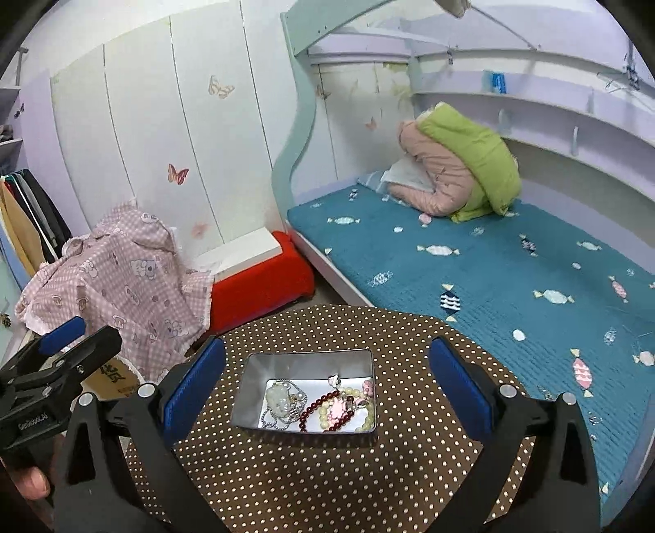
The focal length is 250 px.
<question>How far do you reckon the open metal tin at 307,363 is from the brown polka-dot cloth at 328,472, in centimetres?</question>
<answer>About 13.3cm apart.</answer>
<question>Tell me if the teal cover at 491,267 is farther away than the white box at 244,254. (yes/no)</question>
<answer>no</answer>
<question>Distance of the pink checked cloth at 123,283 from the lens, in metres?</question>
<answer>Somewhere near 0.701m.</answer>
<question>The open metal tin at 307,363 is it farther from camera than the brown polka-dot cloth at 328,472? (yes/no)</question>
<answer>yes</answer>
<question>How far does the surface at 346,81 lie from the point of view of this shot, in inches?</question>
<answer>The camera is 49.5in from the surface at 346,81.</answer>
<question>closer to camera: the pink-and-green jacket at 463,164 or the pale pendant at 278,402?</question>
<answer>It's the pale pendant.</answer>
